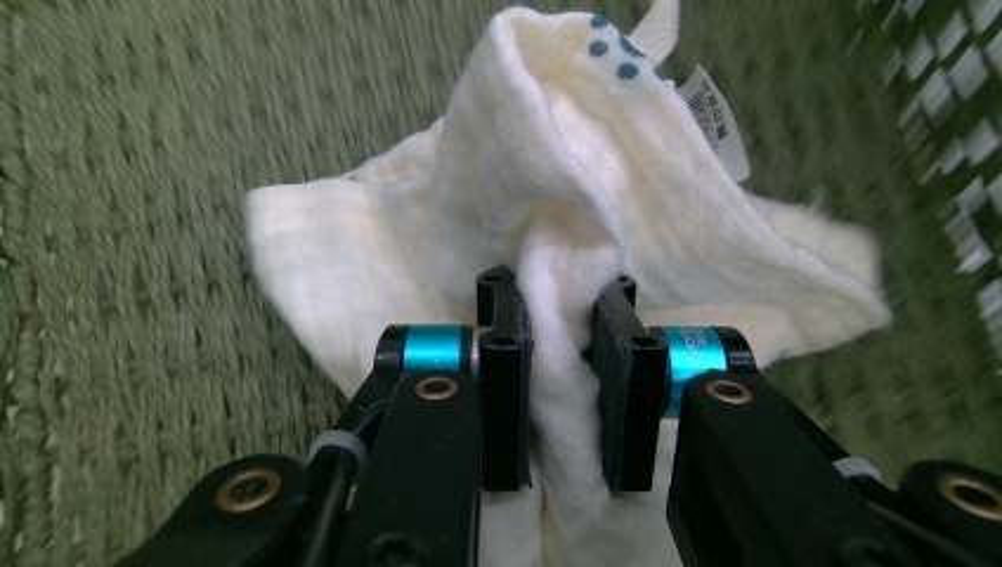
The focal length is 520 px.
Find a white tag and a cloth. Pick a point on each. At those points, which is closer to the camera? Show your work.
White tag: pixel (700, 93), depth ≈ 15.4 cm
Cloth: pixel (561, 183), depth ≈ 9.8 cm
Depths: 9.8 < 15.4
Closer to the camera: cloth
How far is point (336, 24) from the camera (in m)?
0.162
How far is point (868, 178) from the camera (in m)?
0.148
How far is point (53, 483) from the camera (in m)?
0.144
